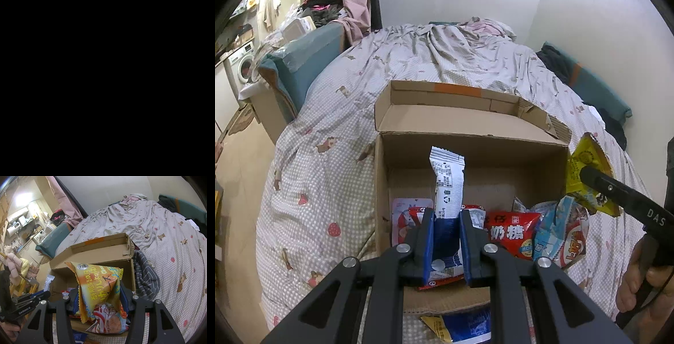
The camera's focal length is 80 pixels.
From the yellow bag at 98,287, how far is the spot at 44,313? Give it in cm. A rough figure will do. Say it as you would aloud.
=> seven centimetres
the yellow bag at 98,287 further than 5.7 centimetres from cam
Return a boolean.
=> true
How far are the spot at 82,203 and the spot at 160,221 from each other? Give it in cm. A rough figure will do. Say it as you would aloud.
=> one hundred thirty-three centimetres
